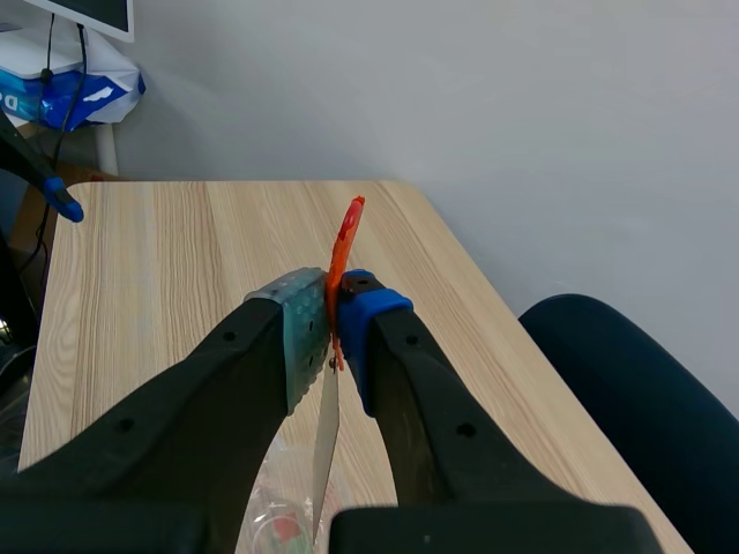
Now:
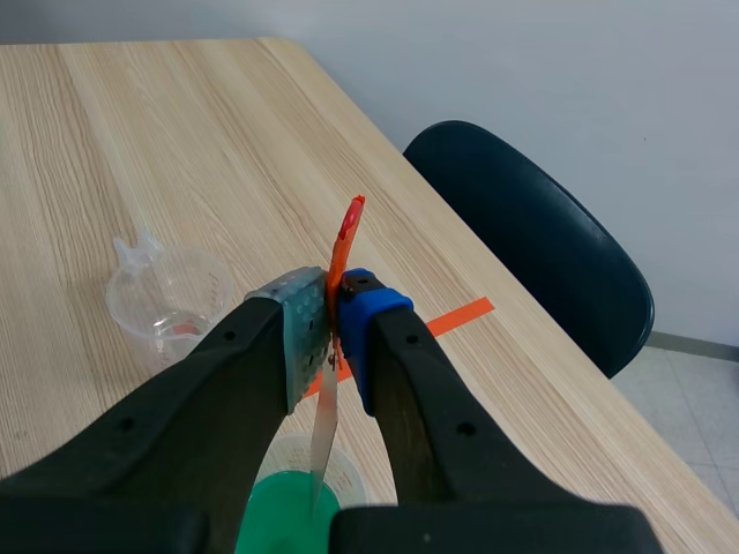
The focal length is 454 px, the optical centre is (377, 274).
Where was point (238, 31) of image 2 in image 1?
[362, 172]
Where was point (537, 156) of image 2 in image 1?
[653, 318]
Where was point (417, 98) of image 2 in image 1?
[528, 248]
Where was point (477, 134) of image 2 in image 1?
[604, 314]
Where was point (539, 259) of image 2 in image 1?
[678, 475]
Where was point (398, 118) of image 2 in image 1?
[506, 264]
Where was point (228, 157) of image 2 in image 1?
hidden
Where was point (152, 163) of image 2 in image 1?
hidden
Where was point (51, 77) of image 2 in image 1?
[195, 213]
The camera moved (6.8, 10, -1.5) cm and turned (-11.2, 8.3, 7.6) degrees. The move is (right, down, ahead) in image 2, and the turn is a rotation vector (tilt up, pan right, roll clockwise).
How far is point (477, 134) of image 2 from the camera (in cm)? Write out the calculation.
Match in image 1: (604, 314)
Lens distortion: small
Corrected for the turn = (604, 314) rotated by (11.2, -8.3, -7.6) degrees = (526, 201)
Parallax in y = 201 − 134 = 67 px
Pixels from centre = 201 − 274 = -73 px
Depth = (focal length × move down − pixels from centre × move ahead) ÷ parallax = (454 × 10 − (-73) × (-1.5)) ÷ 67 = (4540 − 109.5) ÷ 67 = 4430.5 ÷ 67 = 66.1 cm
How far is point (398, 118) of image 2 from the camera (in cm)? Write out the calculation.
Match in image 1: (506, 264)
Lens distortion: small
Corrected for the turn = (506, 264) rotated by (11.2, -8.3, -7.6) degrees = (431, 163)
Parallax in y = 163 − 118 = 45 px
Pixels from centre = 163 − 274 = -111 px
Depth = (focal length × move down − pixels from centre × move ahead) ÷ parallax = (454 × 10 − (-111) × (-1.5)) ÷ 45 = (4540 − 166.5) ÷ 45 = 4373.5 ÷ 45 = 97.2 cm
